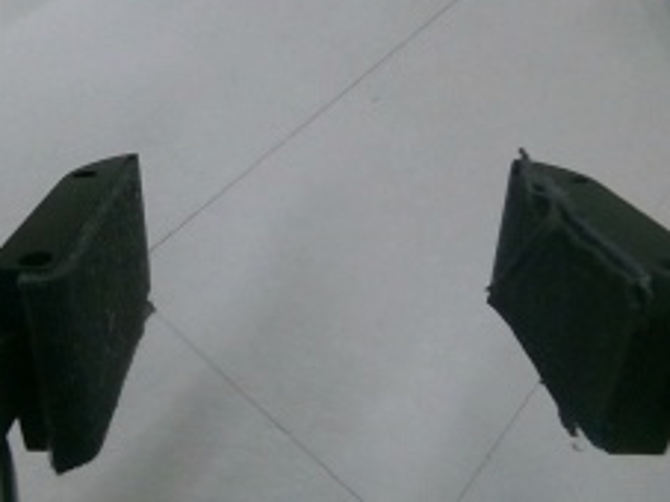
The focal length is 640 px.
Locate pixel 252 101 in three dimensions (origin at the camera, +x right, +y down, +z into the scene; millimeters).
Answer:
(-24, -43, 185)

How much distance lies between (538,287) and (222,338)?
7.5cm

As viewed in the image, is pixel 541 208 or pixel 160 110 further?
pixel 160 110

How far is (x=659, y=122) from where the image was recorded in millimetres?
213

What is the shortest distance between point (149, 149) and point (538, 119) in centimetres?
11.8

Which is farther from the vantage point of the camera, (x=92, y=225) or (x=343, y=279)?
(x=343, y=279)

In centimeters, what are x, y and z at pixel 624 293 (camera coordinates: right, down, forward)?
(3.5, 0.5, 8.0)

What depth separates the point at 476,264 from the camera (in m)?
0.172

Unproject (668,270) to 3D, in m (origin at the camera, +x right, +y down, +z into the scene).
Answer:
(0.040, 0.002, 0.080)

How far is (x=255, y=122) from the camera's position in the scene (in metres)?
0.181

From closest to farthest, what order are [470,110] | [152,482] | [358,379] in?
[152,482]
[358,379]
[470,110]

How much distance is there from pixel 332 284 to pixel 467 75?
9.1 cm

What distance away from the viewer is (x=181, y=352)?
14.3 centimetres

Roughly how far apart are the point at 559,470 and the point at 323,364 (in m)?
0.058

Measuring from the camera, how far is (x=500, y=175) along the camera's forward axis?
0.619 ft

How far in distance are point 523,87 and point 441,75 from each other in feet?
0.088

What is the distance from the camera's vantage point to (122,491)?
125 mm

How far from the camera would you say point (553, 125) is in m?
0.203

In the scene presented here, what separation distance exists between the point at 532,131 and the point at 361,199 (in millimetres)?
63

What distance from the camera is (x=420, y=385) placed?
0.151 meters

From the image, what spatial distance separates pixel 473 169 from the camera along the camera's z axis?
0.188m

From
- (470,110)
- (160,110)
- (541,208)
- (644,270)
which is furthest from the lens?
(470,110)

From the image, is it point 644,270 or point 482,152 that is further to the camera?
point 482,152
